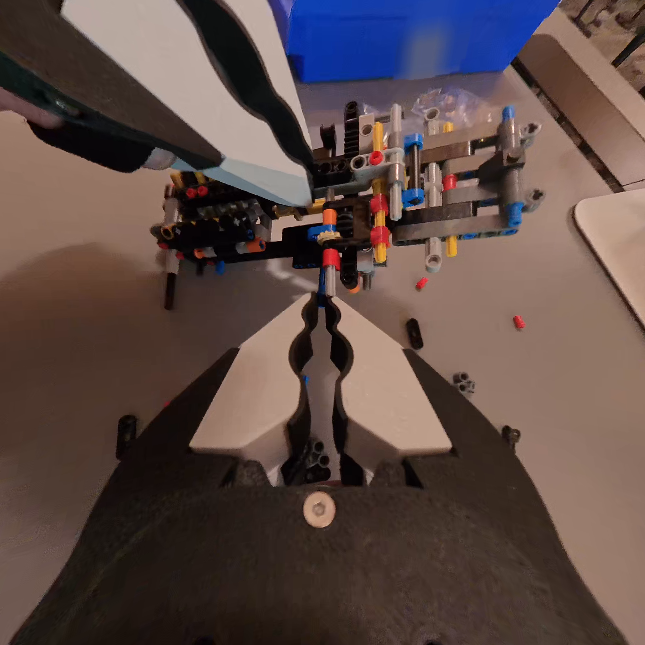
Tell me the distance from the camera to the white board seen at (614, 244).
[A] 0.44 meters
[B] 0.26 meters

[B]

Which one is less deep in the scene, the grey axle seen at (330, 277) or pixel (462, 340)?
[A] the grey axle seen at (330, 277)
[B] pixel (462, 340)

[A]

Looking at this photo, what's the depth of pixel (7, 612)?
[A] 0.03 meters
[B] 0.06 meters
[C] 0.25 meters
[D] 0.12 meters

[D]

For this image, determine the depth of pixel (606, 113).
[A] 0.34 meters
[B] 0.08 meters
[C] 0.17 meters
[D] 0.04 meters

[A]

